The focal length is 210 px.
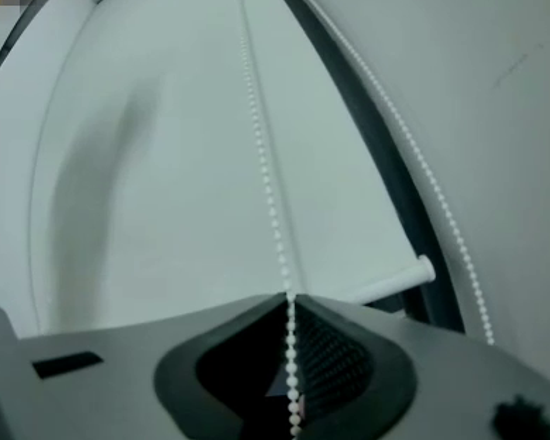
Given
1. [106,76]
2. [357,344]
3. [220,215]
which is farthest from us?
[106,76]

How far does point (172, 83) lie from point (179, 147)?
0.390 ft

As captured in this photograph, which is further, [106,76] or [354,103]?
[106,76]

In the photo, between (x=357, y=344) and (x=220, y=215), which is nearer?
(x=357, y=344)

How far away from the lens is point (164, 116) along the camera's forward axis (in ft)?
0.83

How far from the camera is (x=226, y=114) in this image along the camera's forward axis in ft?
0.75

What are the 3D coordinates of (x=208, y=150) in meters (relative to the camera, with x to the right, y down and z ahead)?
(-0.077, -0.077, 0.228)

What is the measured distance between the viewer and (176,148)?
0.783 feet

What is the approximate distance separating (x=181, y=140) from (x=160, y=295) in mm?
182

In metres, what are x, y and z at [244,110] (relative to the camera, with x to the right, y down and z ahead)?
(-0.036, -0.123, 0.222)

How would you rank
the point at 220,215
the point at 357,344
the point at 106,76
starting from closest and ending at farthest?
the point at 357,344 → the point at 220,215 → the point at 106,76

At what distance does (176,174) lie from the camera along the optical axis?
9.20 inches

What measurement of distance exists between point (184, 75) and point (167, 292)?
0.29 metres

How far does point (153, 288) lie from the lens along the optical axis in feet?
0.74

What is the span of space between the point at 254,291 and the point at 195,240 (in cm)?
8.0

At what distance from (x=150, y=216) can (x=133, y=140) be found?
0.405 ft

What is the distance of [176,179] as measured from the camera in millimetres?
233

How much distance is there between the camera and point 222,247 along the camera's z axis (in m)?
0.21

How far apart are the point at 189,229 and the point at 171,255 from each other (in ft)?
0.12

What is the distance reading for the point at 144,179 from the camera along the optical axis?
0.808 feet

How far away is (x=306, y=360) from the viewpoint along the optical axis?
10.2 cm

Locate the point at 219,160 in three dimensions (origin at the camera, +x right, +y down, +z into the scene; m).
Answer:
(-0.061, -0.064, 0.222)
